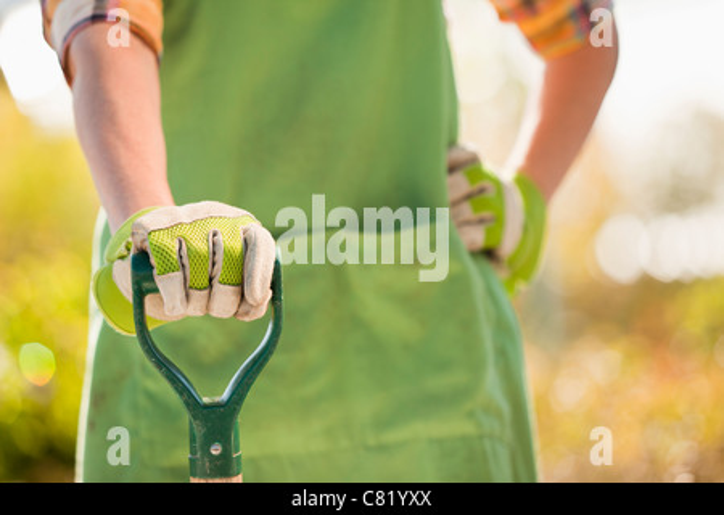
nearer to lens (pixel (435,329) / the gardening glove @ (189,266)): The gardening glove @ (189,266).
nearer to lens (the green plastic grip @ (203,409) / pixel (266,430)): The green plastic grip @ (203,409).
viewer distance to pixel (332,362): 136 cm.
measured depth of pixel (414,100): 143 cm.
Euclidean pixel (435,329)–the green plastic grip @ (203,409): 38 cm.
